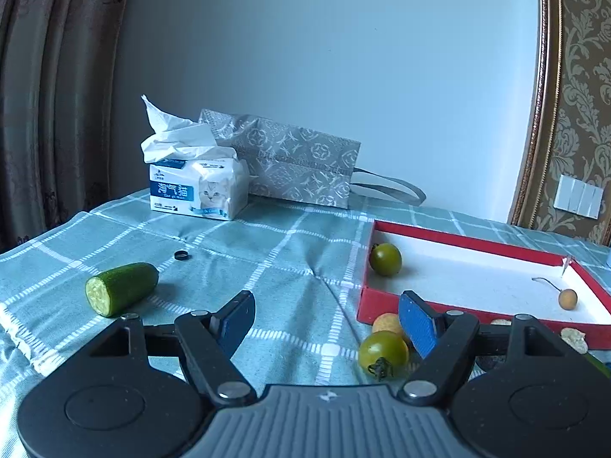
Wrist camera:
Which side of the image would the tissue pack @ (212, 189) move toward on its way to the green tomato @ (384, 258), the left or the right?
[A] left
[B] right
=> B
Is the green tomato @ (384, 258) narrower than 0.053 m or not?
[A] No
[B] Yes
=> B
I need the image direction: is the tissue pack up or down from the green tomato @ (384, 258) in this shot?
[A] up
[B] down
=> A
